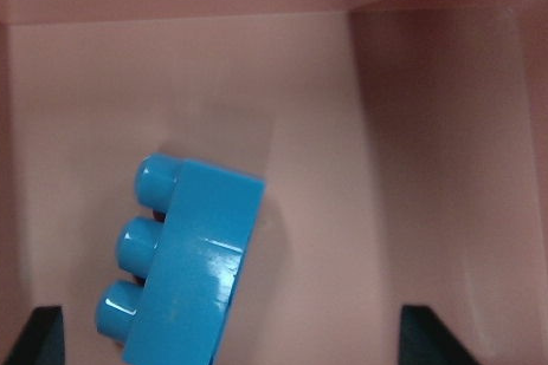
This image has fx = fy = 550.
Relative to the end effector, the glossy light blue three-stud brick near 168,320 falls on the left.
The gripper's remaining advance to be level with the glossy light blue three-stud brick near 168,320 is 7.5 cm.
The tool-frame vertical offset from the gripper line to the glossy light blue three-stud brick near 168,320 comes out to 4.0 cm down.
